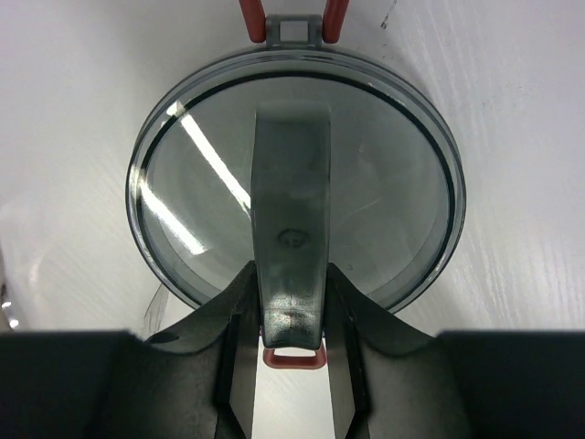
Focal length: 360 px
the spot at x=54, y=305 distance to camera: 23 cm
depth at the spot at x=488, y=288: 21 cm
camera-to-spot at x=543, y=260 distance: 19 cm
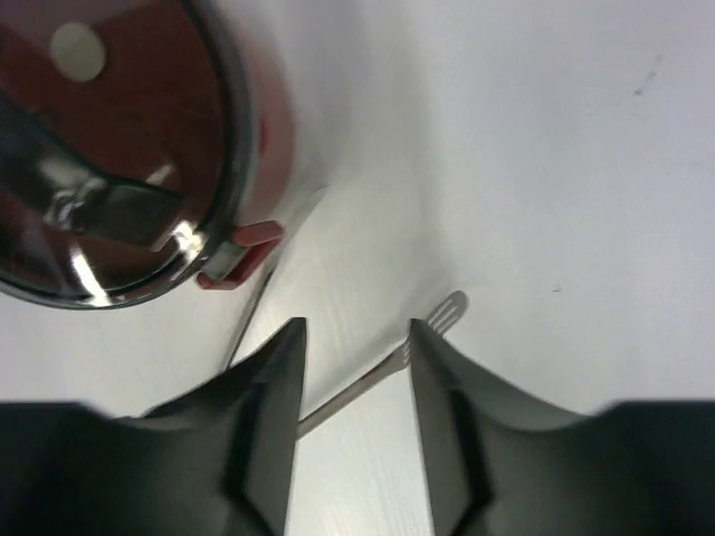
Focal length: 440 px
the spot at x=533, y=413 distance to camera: 7 cm
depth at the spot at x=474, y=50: 24 cm
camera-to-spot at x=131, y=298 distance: 17 cm
